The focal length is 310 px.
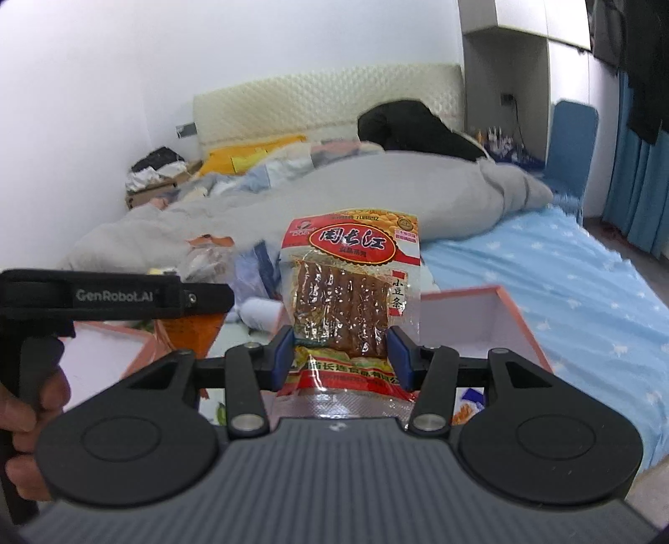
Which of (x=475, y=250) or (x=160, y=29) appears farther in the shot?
(x=160, y=29)

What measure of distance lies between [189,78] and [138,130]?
0.532 meters

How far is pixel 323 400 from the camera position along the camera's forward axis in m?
0.125

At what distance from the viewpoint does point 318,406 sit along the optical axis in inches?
4.85

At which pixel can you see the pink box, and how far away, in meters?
[473, 318], 0.446 meters

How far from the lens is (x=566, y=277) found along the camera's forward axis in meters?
0.570

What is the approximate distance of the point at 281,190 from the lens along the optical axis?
39.10 inches

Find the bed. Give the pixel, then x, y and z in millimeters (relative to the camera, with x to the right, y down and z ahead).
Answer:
(565, 293), at (468, 72, 519)

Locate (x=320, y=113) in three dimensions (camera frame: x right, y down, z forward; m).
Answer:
(-0.123, -0.924, 1.816)

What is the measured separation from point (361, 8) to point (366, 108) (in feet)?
2.378

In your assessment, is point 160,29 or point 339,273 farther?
point 160,29

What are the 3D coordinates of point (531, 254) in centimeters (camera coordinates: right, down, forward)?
(47.8, -1.2, 67.1)

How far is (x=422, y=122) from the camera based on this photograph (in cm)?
112.2

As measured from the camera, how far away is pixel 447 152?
43.47 inches

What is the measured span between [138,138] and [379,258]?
237.1 centimetres

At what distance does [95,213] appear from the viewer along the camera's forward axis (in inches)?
54.00

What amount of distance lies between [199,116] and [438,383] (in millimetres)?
2244

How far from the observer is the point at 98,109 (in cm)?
130.8

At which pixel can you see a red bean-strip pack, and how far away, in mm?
(353, 293), 157 mm

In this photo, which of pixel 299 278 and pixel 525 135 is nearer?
pixel 299 278
